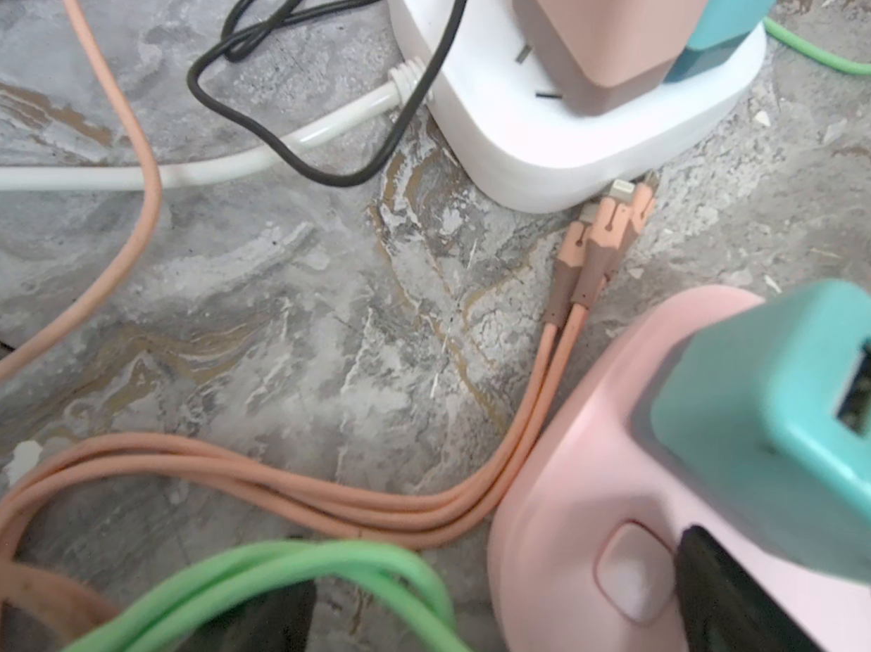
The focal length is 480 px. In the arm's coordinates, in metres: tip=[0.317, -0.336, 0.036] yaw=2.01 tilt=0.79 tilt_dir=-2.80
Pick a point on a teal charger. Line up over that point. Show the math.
Teal charger: pixel (822, 423)
Going straight down, the gripper lands at: (488, 556)
Offset right in the image ~ 0.038 m
Offset up in the image ~ 0.022 m
Image right, in the arm's axes = (cos(yaw), sin(yaw)) = (cos(2.01), sin(2.01)) = (-0.425, 0.905)
Image up, in the arm's axes = (-sin(yaw), cos(yaw)) = (-0.905, -0.425)
Move = offset right * image right + offset up * image up = 0.038 * (-0.425, 0.905) + 0.022 * (-0.905, -0.425) = (-0.036, 0.025) m
Target = tip + move = (0.317, -0.336) + (-0.036, 0.025) = (0.281, -0.311) m
Length of the move = sqrt((-0.036)**2 + 0.025**2) = 0.044 m
Already lined up (within 0.02 m)? 0.044 >= 0.02, so no
